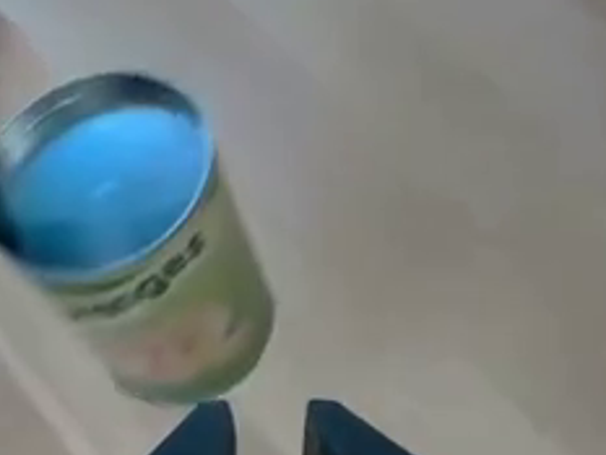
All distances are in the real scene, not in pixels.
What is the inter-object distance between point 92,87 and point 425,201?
201 millimetres

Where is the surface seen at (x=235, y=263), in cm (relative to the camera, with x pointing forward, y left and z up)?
(25.2, 2.1, -1.1)

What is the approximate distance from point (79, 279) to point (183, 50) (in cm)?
25.5

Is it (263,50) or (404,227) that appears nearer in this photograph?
(404,227)

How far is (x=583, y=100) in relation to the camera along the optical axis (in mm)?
384

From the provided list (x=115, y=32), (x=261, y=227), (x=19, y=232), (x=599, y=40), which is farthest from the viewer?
(x=115, y=32)

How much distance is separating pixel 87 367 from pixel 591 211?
261mm

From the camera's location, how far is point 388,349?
0.40m

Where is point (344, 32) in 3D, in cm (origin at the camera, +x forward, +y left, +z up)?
(42.4, -1.8, 9.4)

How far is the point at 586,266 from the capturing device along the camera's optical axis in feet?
1.23

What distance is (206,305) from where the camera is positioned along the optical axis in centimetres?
25.0

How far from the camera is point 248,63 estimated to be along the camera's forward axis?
0.44 m

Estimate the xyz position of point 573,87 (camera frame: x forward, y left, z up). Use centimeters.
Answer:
(38.6, -11.4, 5.9)

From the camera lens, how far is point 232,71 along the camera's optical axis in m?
0.44

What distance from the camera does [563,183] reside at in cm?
38.1

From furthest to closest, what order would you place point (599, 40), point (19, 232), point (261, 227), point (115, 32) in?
point (115, 32) > point (261, 227) > point (599, 40) > point (19, 232)

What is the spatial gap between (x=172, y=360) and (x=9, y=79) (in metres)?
0.29

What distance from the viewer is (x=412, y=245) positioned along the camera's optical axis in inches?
15.69

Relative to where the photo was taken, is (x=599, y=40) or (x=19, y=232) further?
(x=599, y=40)

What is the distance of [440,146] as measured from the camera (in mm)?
401

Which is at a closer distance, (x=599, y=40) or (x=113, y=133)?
(x=113, y=133)

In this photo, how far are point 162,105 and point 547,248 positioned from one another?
0.21 meters

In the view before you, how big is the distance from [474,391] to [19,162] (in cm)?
23.3
